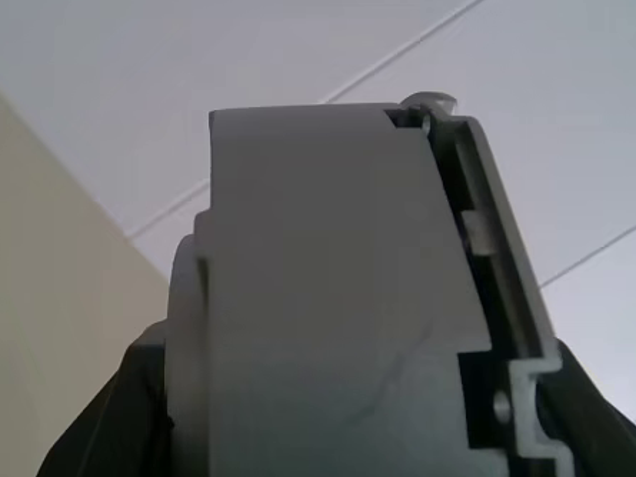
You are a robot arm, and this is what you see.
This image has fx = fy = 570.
Q: Give me the depth of the spot at [329, 412]. Answer in metres. Answer in JSON.
A: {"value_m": 0.060}
Q: From this vantage point, how far off is the spot at [302, 332] in metres? Answer in JSON.
A: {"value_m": 0.063}
Q: Work out how far the spot at [522, 296] is from the spot at [329, 412]. Answer in metres. Answer in JSON.
A: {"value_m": 0.026}
Q: How far away does the spot at [522, 296] sit from the point where this was shot in metres? Answer in JSON.
A: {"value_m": 0.067}
Q: how far away is the spot at [152, 450] from the camera in this shot
Answer in metres. Answer in JSON.
A: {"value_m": 0.062}
Q: How far away does the spot at [360, 370] sit from the point where this was shot in metres? Answer in JSON.
A: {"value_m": 0.062}
Q: From this vantage point, how far off is the spot at [350, 300] in metres? Answer in JSON.
A: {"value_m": 0.065}
